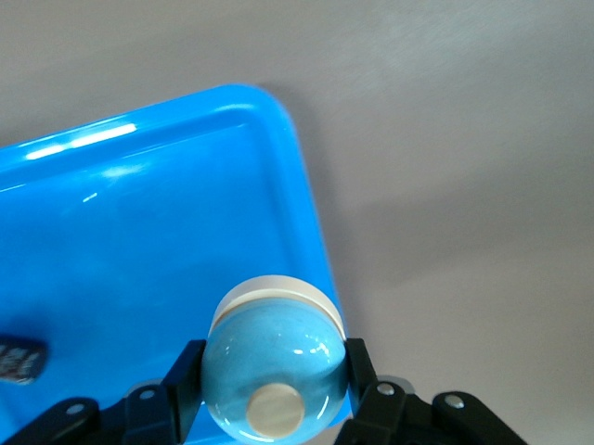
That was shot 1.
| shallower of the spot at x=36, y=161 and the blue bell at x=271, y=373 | the blue bell at x=271, y=373 |
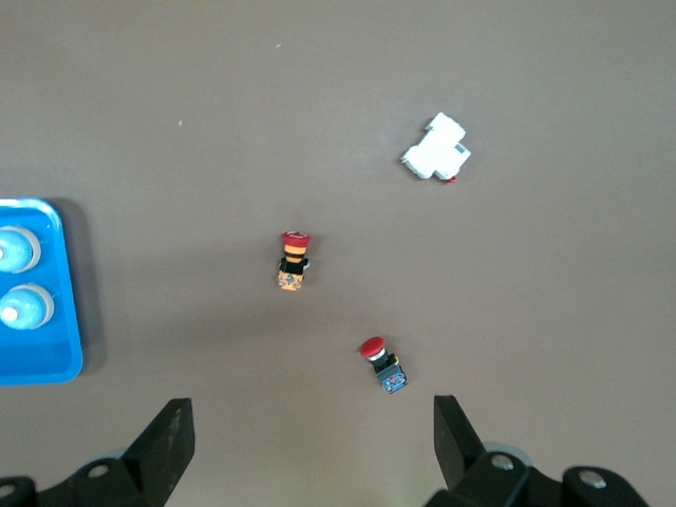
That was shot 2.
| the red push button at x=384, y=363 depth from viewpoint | 59 cm |
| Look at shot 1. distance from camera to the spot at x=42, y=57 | 24 cm |
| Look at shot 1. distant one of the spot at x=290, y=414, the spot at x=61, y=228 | the spot at x=61, y=228 |
